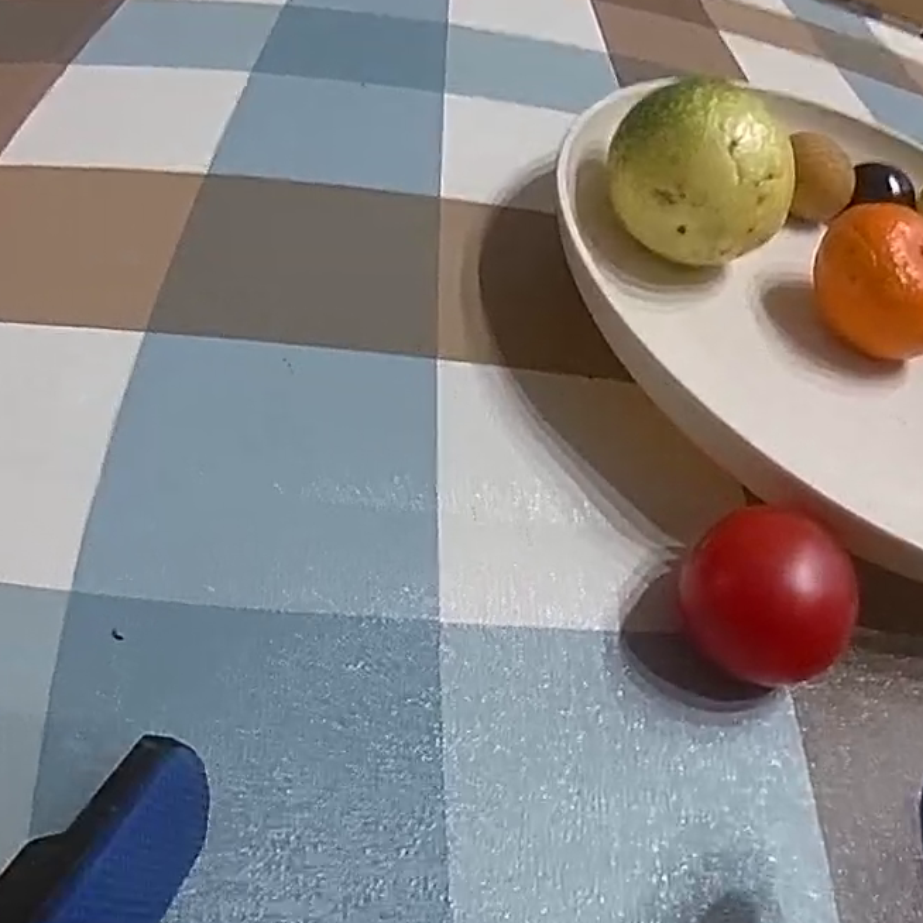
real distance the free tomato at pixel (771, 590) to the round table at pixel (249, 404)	10.6 cm.
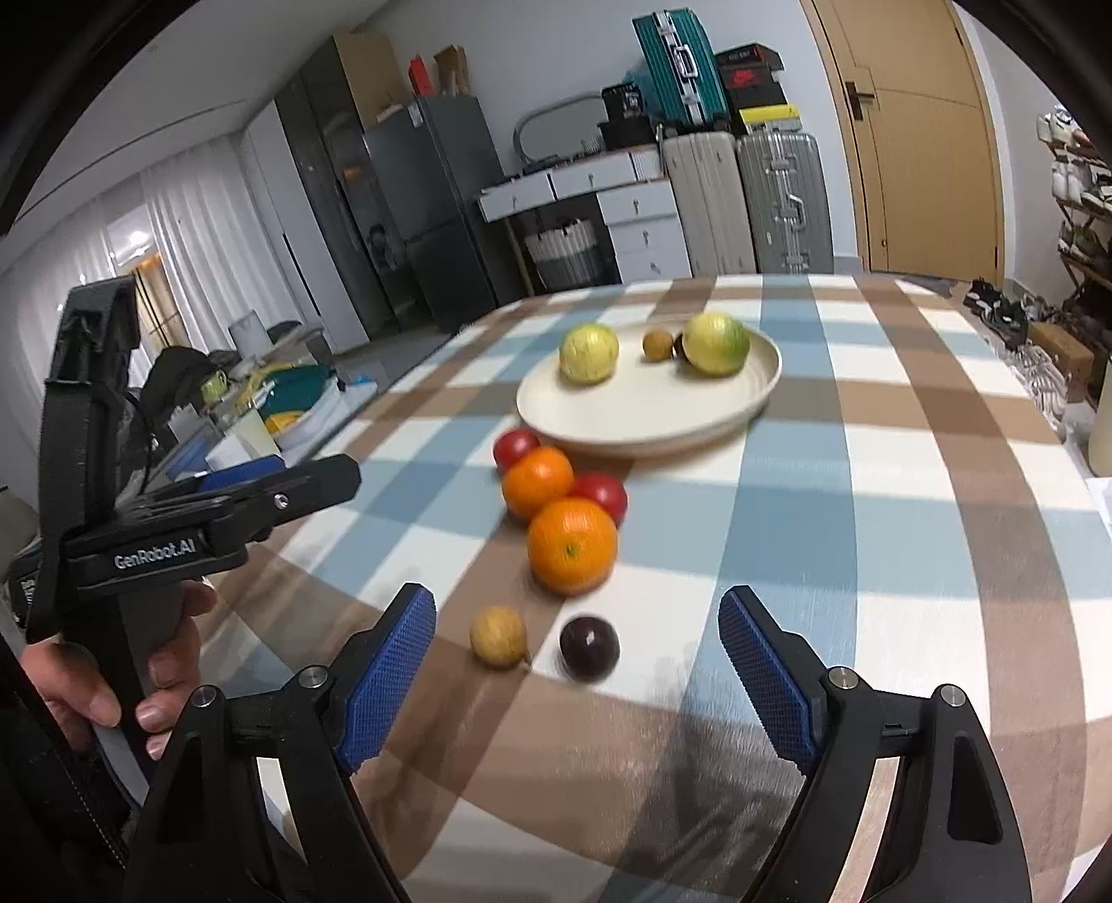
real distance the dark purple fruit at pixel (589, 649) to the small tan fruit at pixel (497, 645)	3.9 cm.
